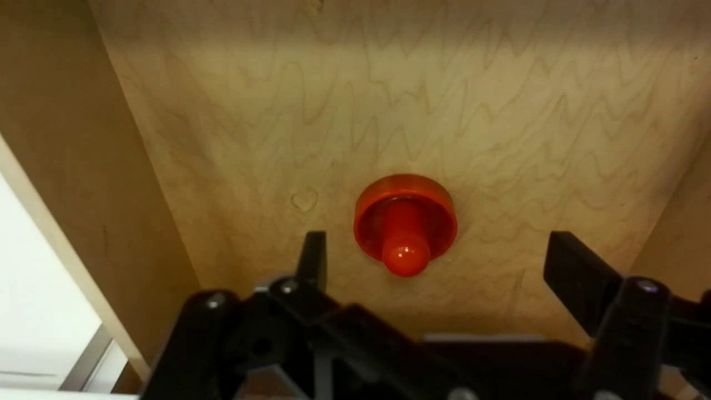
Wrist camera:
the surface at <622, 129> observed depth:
0.26m
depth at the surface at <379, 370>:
0.08m
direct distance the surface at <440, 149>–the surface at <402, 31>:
0.08m
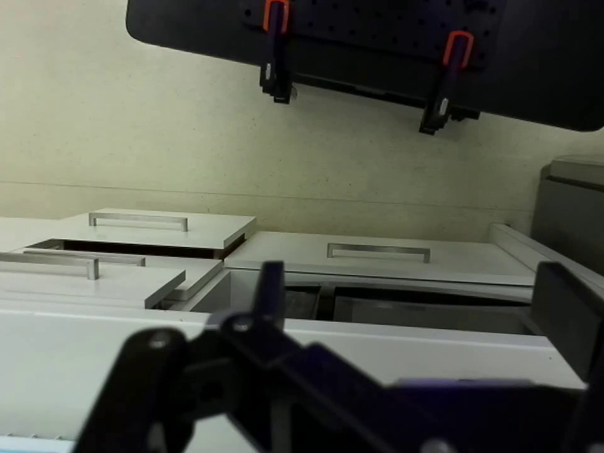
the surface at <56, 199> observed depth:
1.64m
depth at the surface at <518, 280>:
1.04m
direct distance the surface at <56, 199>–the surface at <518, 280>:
1.48m
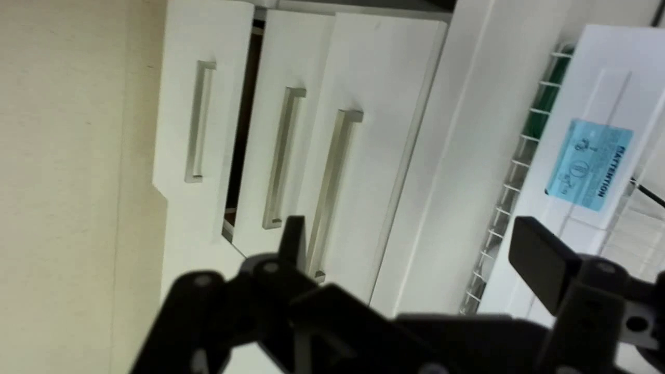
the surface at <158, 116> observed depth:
1.16m
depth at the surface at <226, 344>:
0.11m
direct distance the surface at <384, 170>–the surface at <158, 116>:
0.94m
